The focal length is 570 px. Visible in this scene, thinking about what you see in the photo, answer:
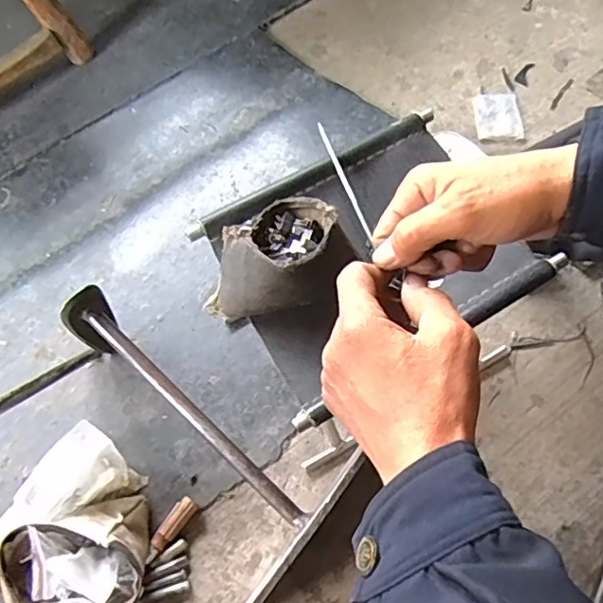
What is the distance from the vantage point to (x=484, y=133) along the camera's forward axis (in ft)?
3.004

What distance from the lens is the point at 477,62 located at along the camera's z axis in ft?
3.220

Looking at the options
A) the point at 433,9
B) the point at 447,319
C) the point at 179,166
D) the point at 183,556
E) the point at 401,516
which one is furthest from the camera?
the point at 433,9

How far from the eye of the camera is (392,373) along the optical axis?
0.305m

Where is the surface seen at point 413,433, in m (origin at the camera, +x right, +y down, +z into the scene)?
(0.058, 0.069, 0.297)

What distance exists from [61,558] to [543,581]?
1.529 ft

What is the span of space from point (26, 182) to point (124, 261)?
21.4 cm

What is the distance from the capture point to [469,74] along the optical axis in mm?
968

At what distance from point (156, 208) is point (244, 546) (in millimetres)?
485

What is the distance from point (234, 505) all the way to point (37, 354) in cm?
32.8

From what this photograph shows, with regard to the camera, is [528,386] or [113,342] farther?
[528,386]

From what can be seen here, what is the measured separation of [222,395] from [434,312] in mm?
453

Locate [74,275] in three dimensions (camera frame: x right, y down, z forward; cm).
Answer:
(-31.9, -3.7, 80.1)

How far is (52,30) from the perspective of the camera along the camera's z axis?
893mm

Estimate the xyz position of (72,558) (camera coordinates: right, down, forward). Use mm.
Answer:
(-219, 246, 545)

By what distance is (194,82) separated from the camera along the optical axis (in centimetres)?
94.7

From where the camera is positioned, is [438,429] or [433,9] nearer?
[438,429]

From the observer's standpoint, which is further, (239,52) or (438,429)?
(239,52)

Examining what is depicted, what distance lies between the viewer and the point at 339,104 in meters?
0.940

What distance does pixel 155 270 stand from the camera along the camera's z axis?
0.807 m

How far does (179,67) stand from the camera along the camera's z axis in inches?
37.73

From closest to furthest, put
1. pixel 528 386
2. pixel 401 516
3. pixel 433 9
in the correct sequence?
1. pixel 401 516
2. pixel 528 386
3. pixel 433 9

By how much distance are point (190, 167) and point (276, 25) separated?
0.330 meters
